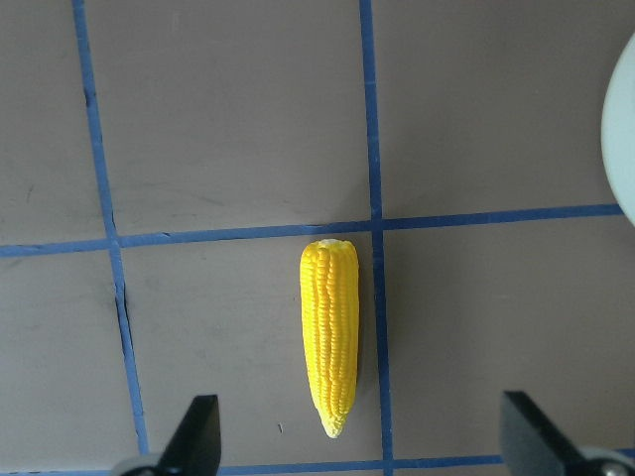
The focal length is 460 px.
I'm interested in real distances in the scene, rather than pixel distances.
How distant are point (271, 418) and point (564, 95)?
0.393 metres

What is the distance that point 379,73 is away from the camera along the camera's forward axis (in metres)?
0.384

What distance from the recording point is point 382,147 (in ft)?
1.296

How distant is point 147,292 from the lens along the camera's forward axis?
1.401ft

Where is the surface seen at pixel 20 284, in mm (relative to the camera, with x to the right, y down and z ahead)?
(-284, 44, 430)

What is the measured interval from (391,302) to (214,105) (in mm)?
235

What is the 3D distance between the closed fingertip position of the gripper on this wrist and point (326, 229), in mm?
259

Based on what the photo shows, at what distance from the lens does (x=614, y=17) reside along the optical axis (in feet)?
1.210

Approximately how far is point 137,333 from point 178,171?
0.160 metres

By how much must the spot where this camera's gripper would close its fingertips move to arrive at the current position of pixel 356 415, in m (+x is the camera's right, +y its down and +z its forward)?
(0.022, 0.114, 0.283)

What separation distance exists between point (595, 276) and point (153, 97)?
0.419 meters

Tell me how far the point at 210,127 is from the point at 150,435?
307mm

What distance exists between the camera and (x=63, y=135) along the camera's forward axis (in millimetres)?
404

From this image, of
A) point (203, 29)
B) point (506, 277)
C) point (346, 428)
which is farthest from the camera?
point (346, 428)

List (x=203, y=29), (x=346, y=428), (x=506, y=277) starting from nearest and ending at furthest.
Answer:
(x=203, y=29)
(x=506, y=277)
(x=346, y=428)

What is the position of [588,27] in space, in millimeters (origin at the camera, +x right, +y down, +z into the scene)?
(217, -171, 371)

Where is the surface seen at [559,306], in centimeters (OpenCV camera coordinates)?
(21.4, 6.3, 41.4)

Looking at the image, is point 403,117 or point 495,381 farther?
point 495,381

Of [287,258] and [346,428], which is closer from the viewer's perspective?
[287,258]

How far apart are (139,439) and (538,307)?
1.325ft

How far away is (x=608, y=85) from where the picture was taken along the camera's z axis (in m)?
0.378

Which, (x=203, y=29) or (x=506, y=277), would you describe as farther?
(x=506, y=277)

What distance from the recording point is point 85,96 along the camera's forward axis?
397 millimetres

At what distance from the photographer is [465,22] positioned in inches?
14.74

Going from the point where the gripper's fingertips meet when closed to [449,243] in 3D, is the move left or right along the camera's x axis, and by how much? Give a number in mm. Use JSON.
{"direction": "right", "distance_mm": 102}

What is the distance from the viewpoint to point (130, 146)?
403mm

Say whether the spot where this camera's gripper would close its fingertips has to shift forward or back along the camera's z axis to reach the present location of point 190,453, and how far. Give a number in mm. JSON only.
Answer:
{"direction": "back", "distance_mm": 45}
